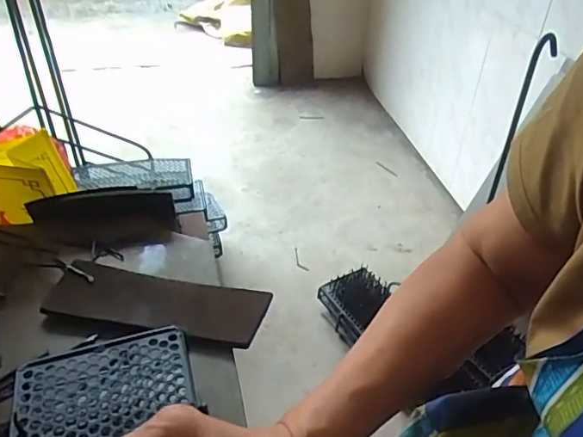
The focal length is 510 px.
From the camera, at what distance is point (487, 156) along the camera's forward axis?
56.02 inches

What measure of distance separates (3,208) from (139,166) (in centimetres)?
52.2

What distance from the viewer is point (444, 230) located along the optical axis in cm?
152.6

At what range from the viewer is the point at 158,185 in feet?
3.92

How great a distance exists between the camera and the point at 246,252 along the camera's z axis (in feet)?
4.81

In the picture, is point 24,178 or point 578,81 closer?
point 578,81

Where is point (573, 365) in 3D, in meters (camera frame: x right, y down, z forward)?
(0.143, 0.075, 0.248)

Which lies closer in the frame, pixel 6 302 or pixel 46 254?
pixel 6 302

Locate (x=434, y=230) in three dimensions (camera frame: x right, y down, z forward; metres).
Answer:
(0.435, 0.038, 1.517)

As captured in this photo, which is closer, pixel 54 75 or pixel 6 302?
pixel 6 302

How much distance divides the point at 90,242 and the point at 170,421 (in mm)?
492

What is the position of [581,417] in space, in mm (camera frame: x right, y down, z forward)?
(141, 97, 238)

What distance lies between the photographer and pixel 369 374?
0.33 m

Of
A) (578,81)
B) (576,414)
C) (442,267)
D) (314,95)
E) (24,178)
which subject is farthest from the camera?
(314,95)

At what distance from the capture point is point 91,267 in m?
0.66

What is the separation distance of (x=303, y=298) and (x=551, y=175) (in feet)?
3.57

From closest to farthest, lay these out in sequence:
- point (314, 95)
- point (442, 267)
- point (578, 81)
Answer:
point (578, 81), point (442, 267), point (314, 95)

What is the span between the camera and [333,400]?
31.7 centimetres

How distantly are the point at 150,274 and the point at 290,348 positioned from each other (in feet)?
1.99

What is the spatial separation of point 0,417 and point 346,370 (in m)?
0.38

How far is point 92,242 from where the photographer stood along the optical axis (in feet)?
2.33

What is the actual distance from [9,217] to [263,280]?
71.9cm

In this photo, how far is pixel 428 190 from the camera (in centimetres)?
167.4
